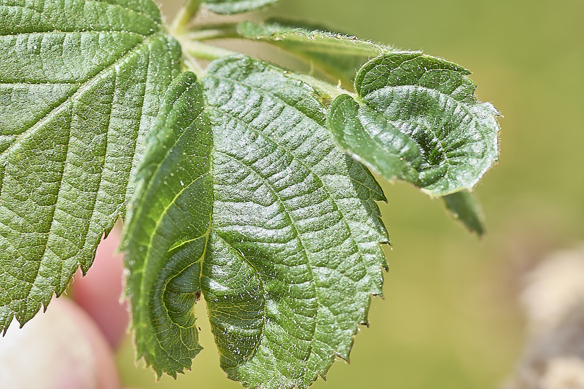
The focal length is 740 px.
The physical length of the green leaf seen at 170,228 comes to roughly 42 mm.
